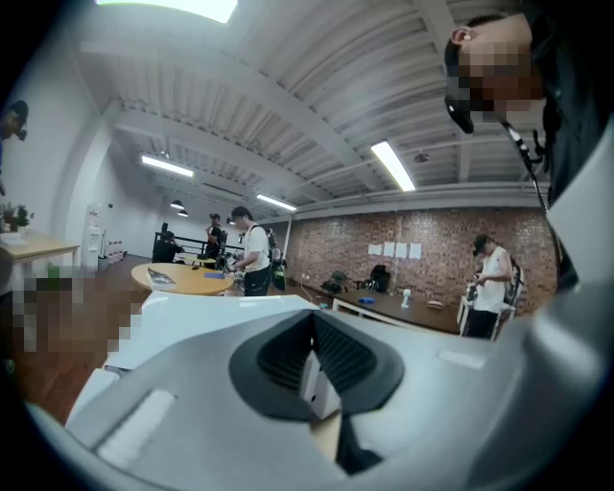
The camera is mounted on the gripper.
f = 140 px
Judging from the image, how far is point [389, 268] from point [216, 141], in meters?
4.09

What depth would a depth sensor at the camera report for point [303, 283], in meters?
4.41

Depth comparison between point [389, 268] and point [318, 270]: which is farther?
point [318, 270]

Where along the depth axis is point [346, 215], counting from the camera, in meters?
3.75

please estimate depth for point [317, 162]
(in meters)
2.67

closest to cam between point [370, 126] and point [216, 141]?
point [370, 126]

